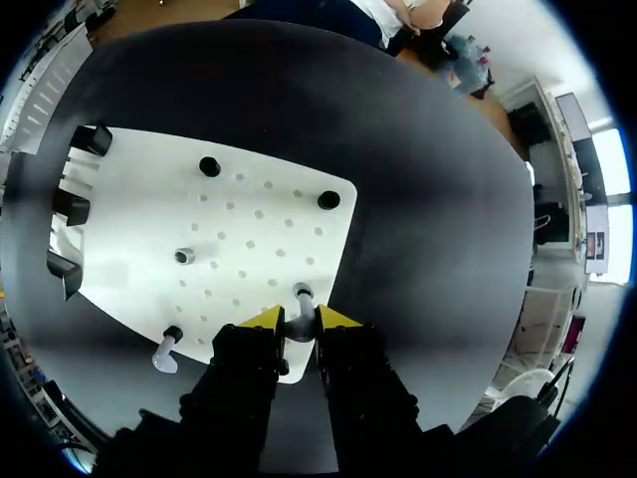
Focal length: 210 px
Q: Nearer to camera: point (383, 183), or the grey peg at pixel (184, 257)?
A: The nearer one is the grey peg at pixel (184, 257).
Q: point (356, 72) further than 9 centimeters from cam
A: Yes
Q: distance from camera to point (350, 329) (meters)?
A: 0.087 meters, roughly.
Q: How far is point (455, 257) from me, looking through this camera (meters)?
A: About 0.164 meters.
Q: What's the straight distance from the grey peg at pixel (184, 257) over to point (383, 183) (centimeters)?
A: ~15.0 centimeters
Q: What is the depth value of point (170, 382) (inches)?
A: The camera is 4.8 inches from point (170, 382).
